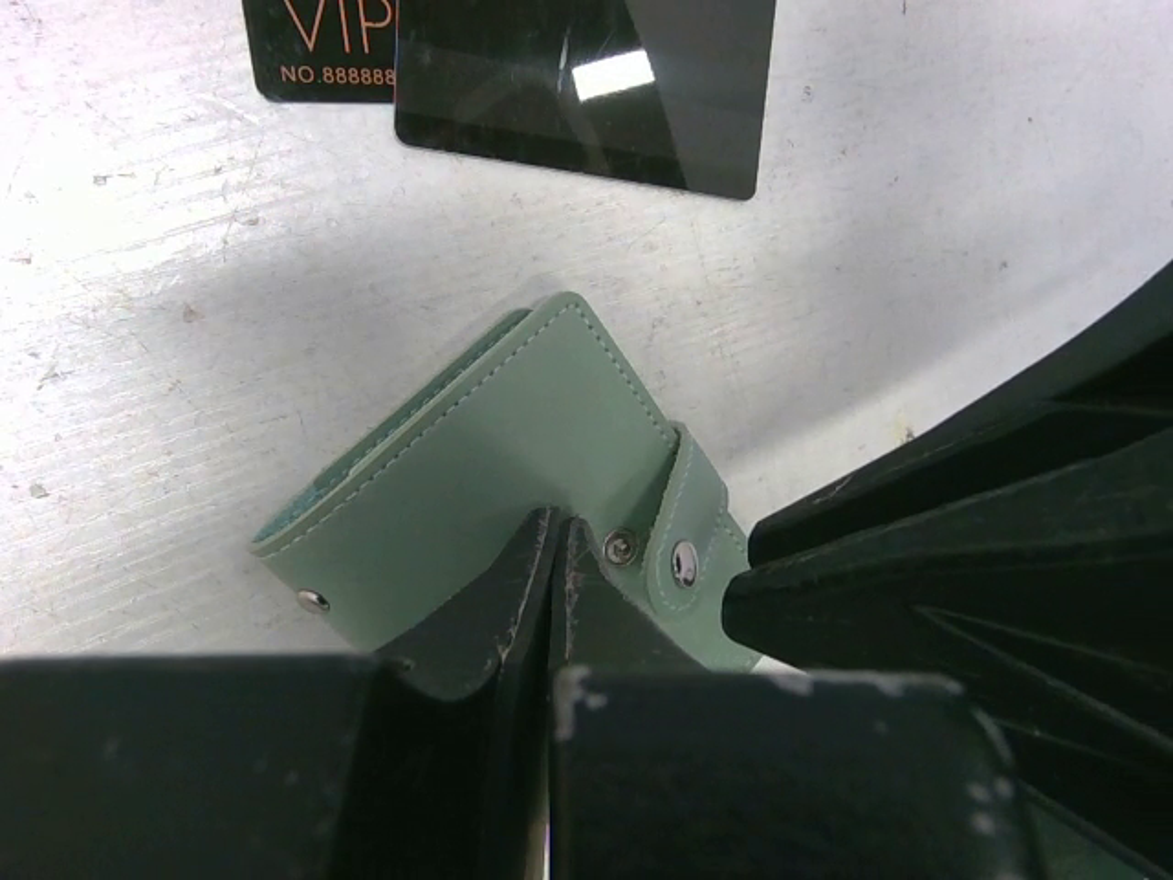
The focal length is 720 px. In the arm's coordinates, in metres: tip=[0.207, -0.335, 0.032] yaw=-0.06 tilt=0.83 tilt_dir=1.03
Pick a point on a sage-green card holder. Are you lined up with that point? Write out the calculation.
Sage-green card holder: pixel (539, 420)
Going straight down, the gripper lands at: (527, 511)
Offset right in the image: about -0.003 m
Offset up in the image: about 0.023 m
Image right, in the arm's axes = (cos(yaw), sin(yaw)) = (cos(-0.06), sin(-0.06)) = (0.998, -0.060)
Image up, in the arm's axes = (-sin(yaw), cos(yaw)) = (0.060, 0.998)
Move = offset right * image right + offset up * image up = -0.003 * (0.998, -0.060) + 0.023 * (0.060, 0.998) = (-0.002, 0.023) m
Target = tip + move = (0.207, -0.335) + (-0.002, 0.023) = (0.205, -0.312) m
Distance to move = sqrt((-0.002)^2 + 0.023^2) = 0.023 m
Lined up (within 0.02 m)? 0.023 >= 0.02, so no
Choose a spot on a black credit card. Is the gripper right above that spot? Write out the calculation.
Black credit card: pixel (319, 50)
Going straight down, the gripper lands at: (527, 511)
Offset right in the image: about -0.042 m
Offset up in the image: about 0.091 m
Image right, in the arm's axes = (cos(yaw), sin(yaw)) = (cos(-0.06), sin(-0.06)) = (0.998, -0.060)
Image up, in the arm's axes = (-sin(yaw), cos(yaw)) = (0.060, 0.998)
Move = offset right * image right + offset up * image up = -0.042 * (0.998, -0.060) + 0.091 * (0.060, 0.998) = (-0.036, 0.093) m
Target = tip + move = (0.207, -0.335) + (-0.036, 0.093) = (0.171, -0.242) m
Distance to move = sqrt((-0.036)^2 + 0.093^2) = 0.100 m
Lined up (within 0.02 m)? 0.100 >= 0.02, so no
